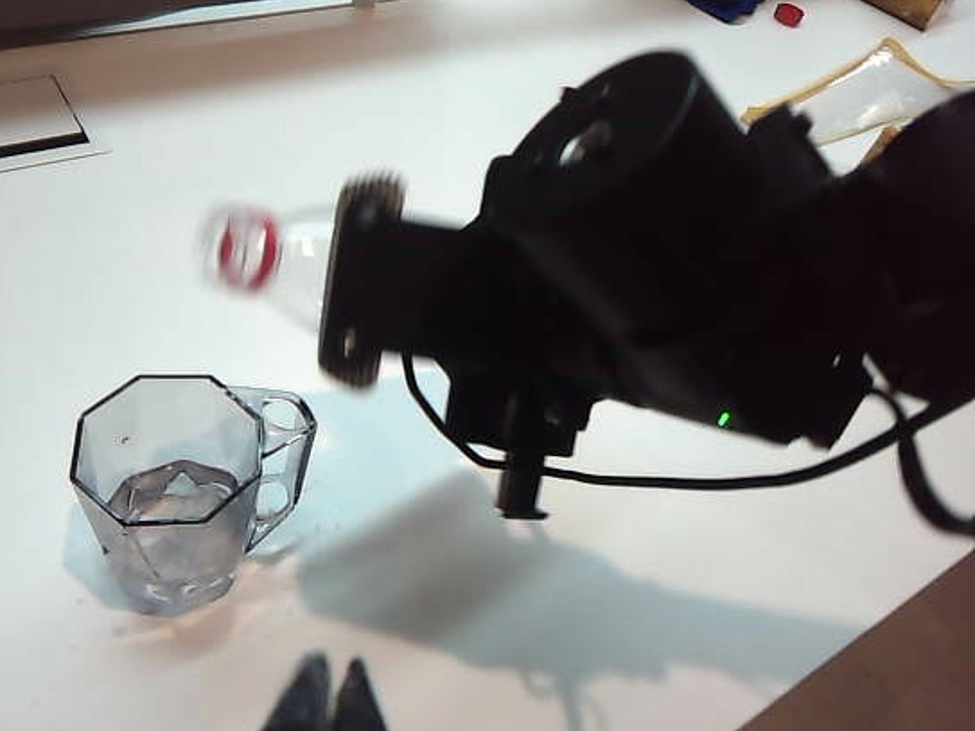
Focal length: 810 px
Distance, please: fingertips to the mug at (187, 467).
(a) 0.605 metres (b) 1.038 metres (c) 0.353 metres (d) 0.206 metres
c
Measure the sideways offset of the bottle at (266, 254) from the jaws.
(a) 0.049 metres right (b) 0.049 metres left
b
How much approach distance remains between the fingertips and the bottle at (266, 254)?
(a) 0.223 metres (b) 0.122 metres
a
